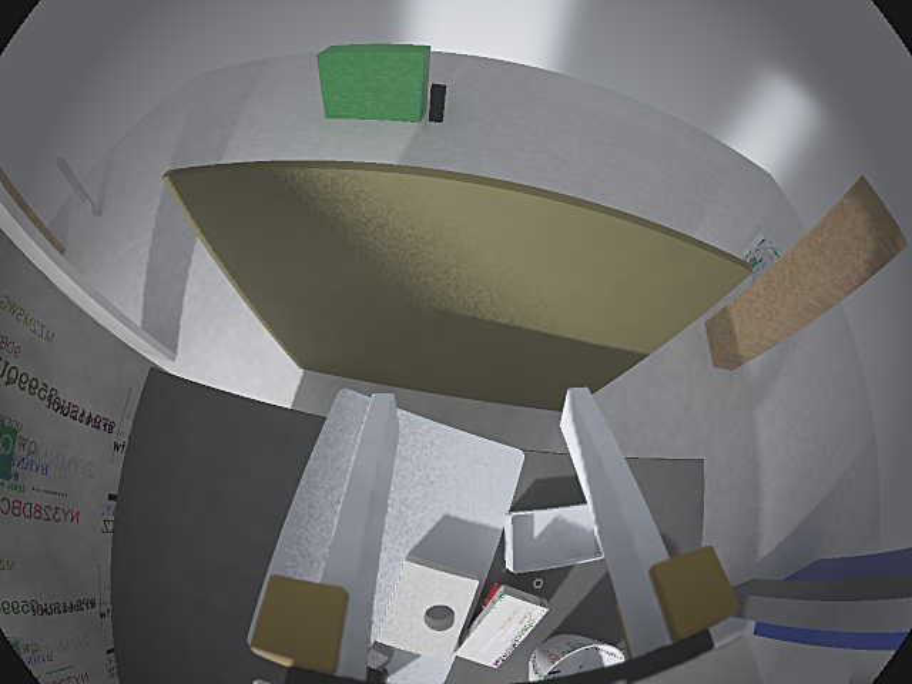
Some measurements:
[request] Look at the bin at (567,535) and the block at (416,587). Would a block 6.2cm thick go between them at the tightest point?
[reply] nope
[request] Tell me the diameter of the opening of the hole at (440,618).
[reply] 3.9cm
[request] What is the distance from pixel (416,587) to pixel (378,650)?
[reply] 11.5cm
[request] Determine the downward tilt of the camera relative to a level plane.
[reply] 64°
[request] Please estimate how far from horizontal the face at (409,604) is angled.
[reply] 0°
